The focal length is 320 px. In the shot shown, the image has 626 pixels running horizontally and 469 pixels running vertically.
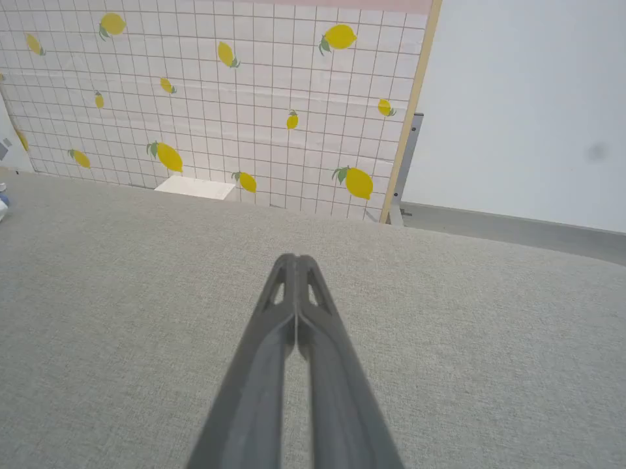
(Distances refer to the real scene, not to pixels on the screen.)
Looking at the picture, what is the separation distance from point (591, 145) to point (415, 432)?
1.06 m

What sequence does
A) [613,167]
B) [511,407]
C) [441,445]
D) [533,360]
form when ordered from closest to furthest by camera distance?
1. [441,445]
2. [511,407]
3. [533,360]
4. [613,167]

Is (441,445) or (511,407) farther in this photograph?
(511,407)

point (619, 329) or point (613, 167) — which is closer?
point (619, 329)

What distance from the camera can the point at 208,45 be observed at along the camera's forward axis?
735 mm

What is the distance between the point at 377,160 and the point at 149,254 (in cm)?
64.2

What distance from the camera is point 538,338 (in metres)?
0.29

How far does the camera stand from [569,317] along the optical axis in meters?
0.32

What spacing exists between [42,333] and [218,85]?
28.14 inches

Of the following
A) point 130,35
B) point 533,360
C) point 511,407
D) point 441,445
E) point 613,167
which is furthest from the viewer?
point 613,167

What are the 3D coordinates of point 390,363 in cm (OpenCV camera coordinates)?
(5.7, 9.7, 24.7)

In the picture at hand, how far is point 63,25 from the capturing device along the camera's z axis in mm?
745

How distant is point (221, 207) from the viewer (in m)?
0.41

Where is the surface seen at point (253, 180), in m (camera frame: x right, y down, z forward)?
(-0.172, -0.155, 0.913)

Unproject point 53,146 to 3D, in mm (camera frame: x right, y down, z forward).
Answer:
(-838, -287, 948)

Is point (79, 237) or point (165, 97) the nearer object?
point (79, 237)

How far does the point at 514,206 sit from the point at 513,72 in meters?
0.40

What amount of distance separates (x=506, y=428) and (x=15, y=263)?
442 mm

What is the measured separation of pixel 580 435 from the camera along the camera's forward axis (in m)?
0.22

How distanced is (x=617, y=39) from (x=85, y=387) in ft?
3.91

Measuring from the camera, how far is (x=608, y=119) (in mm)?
877

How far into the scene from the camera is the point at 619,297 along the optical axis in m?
0.36

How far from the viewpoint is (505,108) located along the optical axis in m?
0.90
